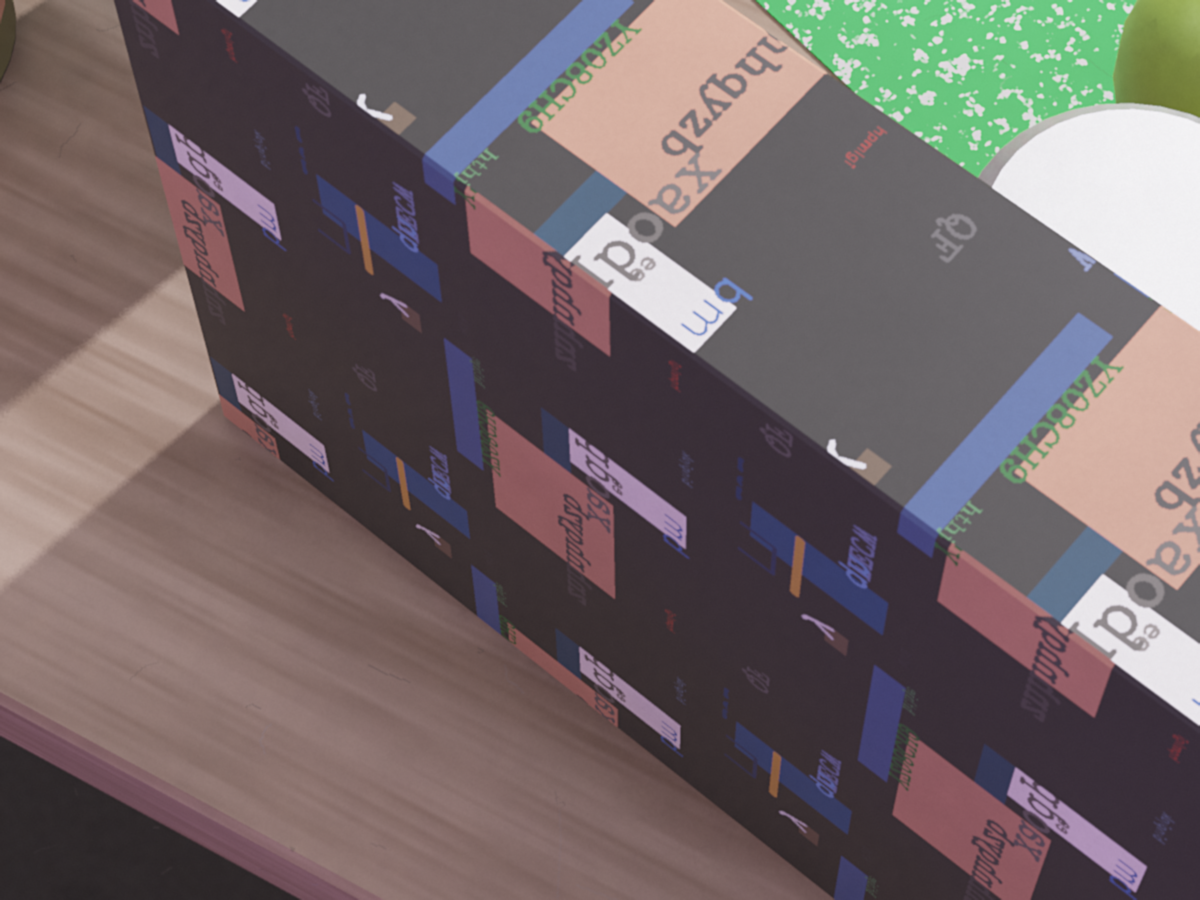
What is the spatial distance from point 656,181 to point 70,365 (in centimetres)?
24.1

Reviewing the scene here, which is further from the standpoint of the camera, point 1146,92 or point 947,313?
point 1146,92

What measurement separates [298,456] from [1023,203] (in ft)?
0.60

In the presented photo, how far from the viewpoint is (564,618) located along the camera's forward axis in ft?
2.07

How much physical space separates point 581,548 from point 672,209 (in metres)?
0.11

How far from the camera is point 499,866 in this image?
2.126 ft

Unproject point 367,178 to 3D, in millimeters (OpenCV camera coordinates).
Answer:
(-40, -47, 528)

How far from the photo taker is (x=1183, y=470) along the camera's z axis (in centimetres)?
47.7

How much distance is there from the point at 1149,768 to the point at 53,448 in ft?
0.99

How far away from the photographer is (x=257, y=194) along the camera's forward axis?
573 millimetres

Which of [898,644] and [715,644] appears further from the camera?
[715,644]

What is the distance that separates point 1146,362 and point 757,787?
0.17 m

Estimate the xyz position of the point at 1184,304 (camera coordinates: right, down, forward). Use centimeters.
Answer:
(10.8, -2.7, 56.7)

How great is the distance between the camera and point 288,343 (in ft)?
2.05

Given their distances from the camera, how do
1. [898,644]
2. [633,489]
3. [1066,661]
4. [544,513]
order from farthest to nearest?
[544,513] → [633,489] → [898,644] → [1066,661]

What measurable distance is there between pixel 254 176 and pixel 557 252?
9.2 cm

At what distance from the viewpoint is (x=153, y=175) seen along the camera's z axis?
72.6 cm

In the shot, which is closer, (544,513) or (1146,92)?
(544,513)

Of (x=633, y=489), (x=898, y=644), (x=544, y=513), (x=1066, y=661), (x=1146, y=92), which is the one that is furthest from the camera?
(x=1146, y=92)

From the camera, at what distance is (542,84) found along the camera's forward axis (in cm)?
51.1

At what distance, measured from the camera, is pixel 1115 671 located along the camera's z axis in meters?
0.46

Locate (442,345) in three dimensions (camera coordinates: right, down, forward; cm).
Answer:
(-2.9, -1.9, 56.3)

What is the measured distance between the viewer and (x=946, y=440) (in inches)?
18.90
